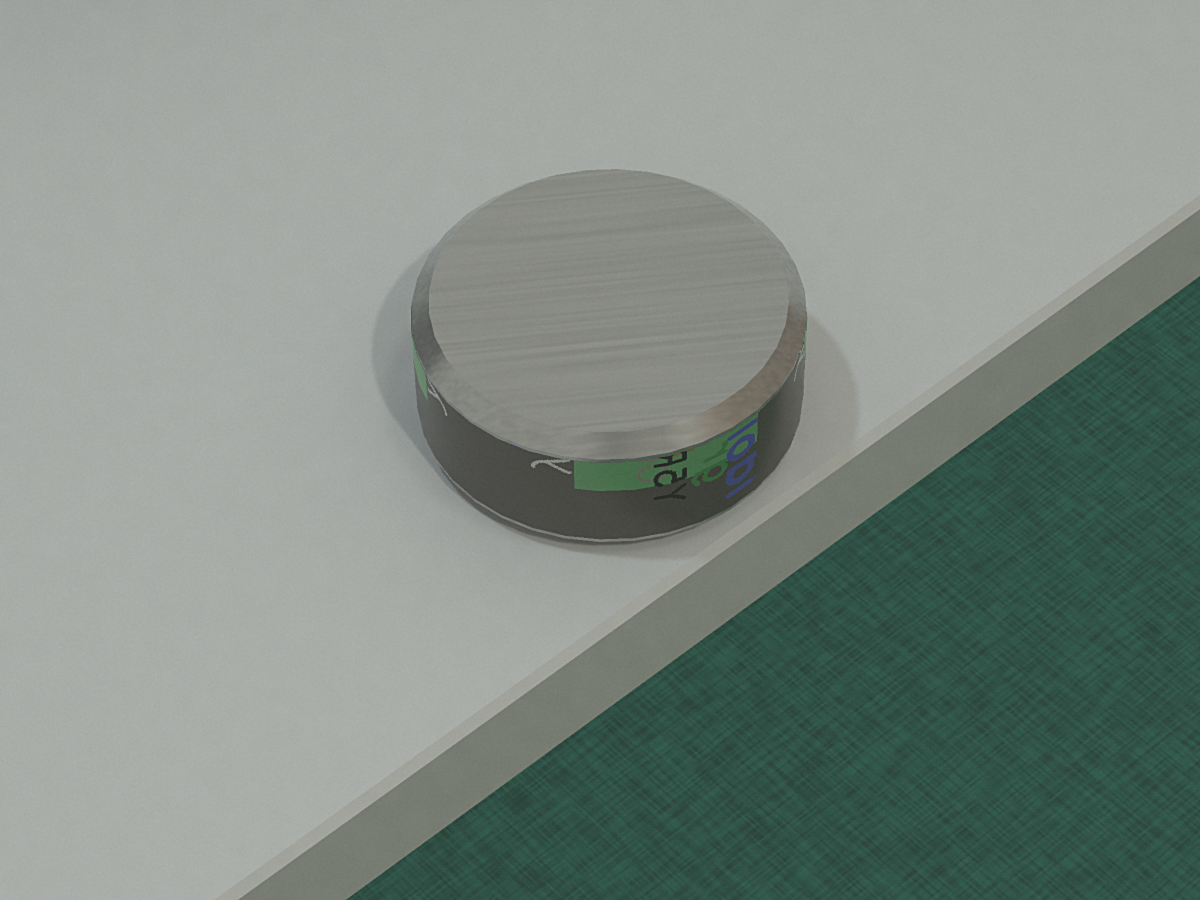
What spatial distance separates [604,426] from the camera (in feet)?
2.287

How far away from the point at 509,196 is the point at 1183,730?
2.921 feet

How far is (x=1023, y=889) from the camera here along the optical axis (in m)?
1.507

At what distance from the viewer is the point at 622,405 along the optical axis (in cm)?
70.1

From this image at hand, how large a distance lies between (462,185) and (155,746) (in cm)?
17.1

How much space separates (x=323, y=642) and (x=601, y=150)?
15.7cm

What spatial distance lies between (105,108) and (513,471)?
0.553 feet

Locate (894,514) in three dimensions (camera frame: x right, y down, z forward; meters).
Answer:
(0.144, 0.031, 1.648)

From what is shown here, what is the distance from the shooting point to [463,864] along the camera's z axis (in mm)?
1519

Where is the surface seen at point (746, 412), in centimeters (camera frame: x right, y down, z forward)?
(3.1, -0.8, 70.4)

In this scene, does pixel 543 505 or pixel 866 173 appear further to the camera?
pixel 866 173

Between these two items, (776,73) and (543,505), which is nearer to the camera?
(543,505)

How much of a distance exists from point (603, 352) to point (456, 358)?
0.031m

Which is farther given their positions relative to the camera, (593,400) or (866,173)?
(866,173)

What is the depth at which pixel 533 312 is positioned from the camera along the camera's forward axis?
2.357 ft

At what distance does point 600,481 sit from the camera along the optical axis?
27.63 inches

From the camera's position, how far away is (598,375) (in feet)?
2.318

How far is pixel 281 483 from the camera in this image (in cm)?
73.4

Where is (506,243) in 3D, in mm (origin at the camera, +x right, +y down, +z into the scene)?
(-20, -45, 732)

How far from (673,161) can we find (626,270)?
7.8cm

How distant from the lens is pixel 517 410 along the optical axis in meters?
0.700
